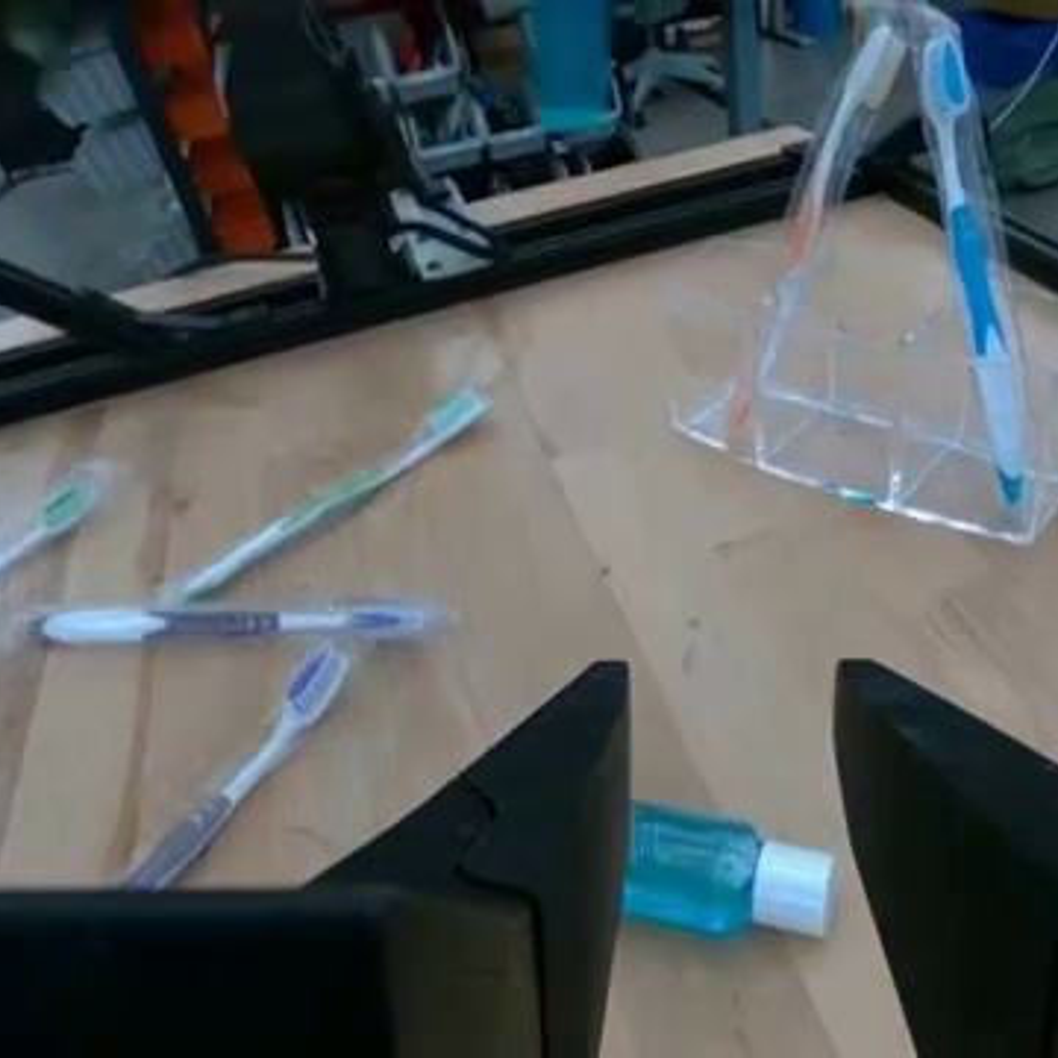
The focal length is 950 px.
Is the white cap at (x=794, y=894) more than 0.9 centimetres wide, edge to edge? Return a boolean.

True

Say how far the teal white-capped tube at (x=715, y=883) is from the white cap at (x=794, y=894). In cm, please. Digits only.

2.2

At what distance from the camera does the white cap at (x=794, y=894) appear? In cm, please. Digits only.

25.7

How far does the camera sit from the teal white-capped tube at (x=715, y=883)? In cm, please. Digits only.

26.0

